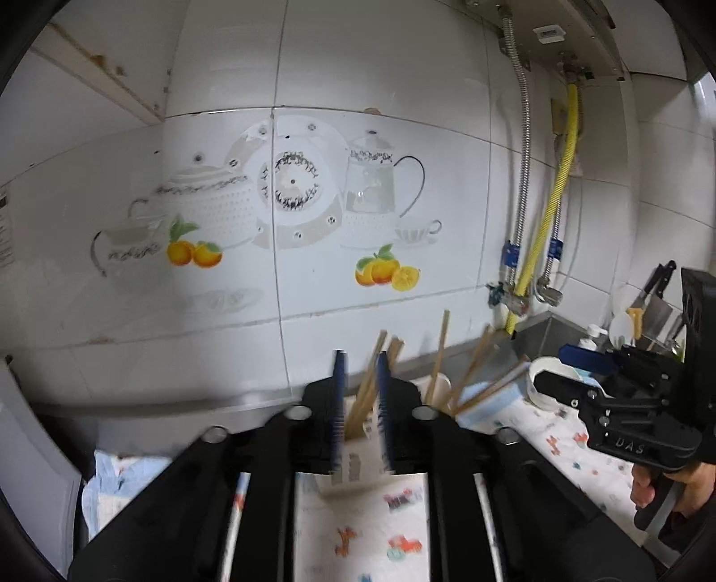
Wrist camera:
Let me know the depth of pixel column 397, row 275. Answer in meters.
About 0.38m.

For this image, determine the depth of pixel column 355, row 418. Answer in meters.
The camera is 0.30m from pixel column 355, row 418.

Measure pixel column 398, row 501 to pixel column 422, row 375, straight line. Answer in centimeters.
Somewhere around 21cm.

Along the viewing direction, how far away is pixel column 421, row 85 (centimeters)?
It's 29cm away.

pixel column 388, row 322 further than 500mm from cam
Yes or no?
No.

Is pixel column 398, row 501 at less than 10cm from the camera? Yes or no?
No.

